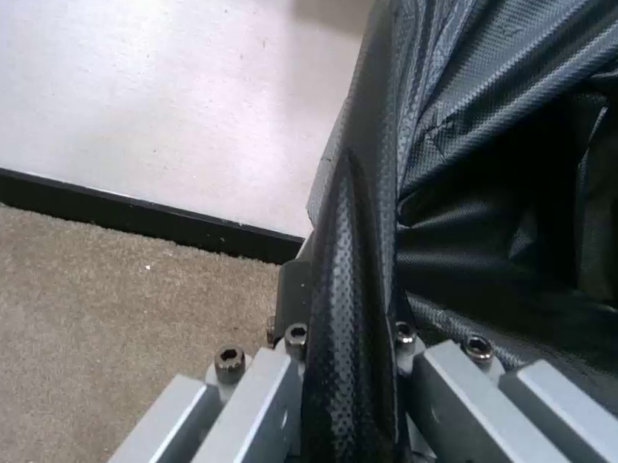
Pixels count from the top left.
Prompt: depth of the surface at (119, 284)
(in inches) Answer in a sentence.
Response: I'd estimate 21.2 inches.

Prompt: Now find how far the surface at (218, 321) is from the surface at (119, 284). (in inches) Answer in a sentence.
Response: They're about 6.1 inches apart.

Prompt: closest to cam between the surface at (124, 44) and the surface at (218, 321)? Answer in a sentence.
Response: The surface at (124, 44) is closest.

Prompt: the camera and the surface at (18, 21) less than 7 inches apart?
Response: no

